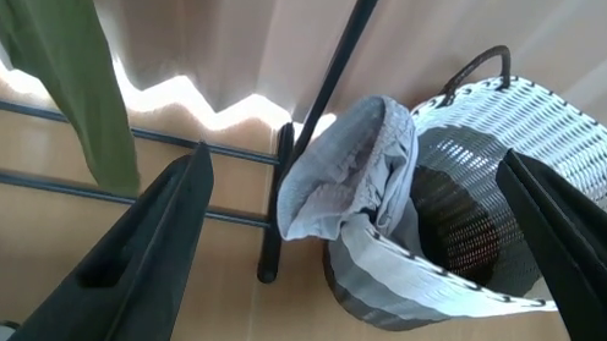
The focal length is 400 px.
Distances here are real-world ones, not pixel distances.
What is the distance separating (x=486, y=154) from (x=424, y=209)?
223mm

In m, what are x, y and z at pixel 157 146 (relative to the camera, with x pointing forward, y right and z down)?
(0.903, -0.320, -0.053)

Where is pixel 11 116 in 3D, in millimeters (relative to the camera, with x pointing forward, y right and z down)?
(824, -577, -106)

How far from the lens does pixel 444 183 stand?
923mm

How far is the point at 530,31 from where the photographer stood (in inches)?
28.17

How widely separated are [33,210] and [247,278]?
1.376 ft

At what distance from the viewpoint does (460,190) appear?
2.986 ft

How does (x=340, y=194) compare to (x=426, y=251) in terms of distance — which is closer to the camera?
(x=340, y=194)

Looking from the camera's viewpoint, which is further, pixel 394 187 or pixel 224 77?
pixel 224 77

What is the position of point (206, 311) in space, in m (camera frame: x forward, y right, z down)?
(0.789, -0.189, 0.278)

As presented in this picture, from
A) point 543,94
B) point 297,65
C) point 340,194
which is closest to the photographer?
point 340,194

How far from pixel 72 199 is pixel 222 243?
0.296 meters

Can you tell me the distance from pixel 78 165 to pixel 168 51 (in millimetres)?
298

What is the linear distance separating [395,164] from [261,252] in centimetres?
47.0

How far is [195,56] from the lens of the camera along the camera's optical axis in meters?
0.892

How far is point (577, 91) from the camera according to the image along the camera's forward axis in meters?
0.823

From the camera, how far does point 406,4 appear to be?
702 millimetres

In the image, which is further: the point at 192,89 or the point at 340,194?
the point at 192,89

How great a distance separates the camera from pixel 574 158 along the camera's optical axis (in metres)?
0.717

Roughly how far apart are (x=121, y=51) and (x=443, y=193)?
0.789m

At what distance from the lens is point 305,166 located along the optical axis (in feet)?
1.631

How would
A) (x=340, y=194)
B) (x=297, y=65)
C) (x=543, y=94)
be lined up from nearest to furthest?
(x=340, y=194) < (x=543, y=94) < (x=297, y=65)

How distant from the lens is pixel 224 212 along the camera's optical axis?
869 millimetres
